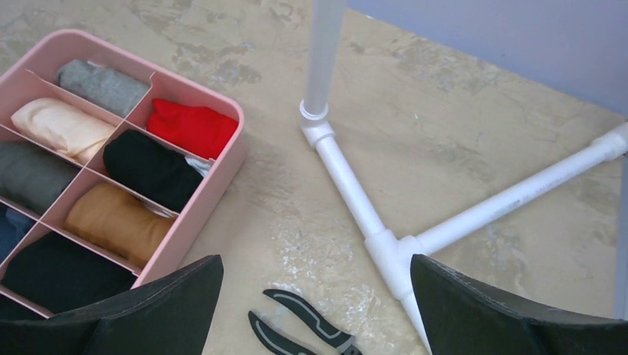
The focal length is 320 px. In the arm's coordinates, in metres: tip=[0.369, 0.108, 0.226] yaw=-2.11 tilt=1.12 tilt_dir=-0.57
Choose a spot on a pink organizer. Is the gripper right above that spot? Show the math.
Pink organizer: at (68, 44)
Spot straight below the gripper: (302, 291)
Error right in the image ≈ -0.261 m
Error up in the image ≈ 0.249 m
Image right, in the arm's axes = (cos(yaw), sin(yaw)) = (cos(-2.11), sin(-2.11)) = (-0.513, -0.858)
Image up, in the arm's axes = (-sin(yaw), cos(yaw)) = (0.858, -0.513)
Move = error right · image right + error up · image up = -0.261 · (-0.513, -0.858) + 0.249 · (0.858, -0.513) = (0.348, 0.096) m
New position = tip + move = (0.369, 0.108) + (0.348, 0.096) = (0.717, 0.204) m
Length of the move = √(0.348² + 0.096²) = 0.361 m
Lined up (within 0.02 m)? 0.361 ≥ 0.02, so no
